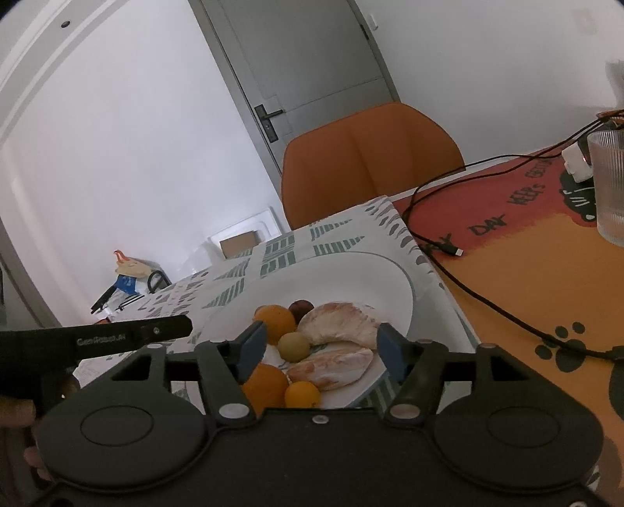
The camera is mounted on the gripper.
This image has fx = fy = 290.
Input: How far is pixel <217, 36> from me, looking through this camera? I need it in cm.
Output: Maybe 124.9 centimetres.
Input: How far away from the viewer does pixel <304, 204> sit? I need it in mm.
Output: Roughly 708 millimetres.
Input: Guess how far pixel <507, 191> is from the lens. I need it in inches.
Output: 13.9 inches from the camera.
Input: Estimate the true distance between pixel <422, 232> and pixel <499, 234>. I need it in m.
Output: They're about 0.104 metres apart.
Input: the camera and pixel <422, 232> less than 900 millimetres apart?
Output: Yes
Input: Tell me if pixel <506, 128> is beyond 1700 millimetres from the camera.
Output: No
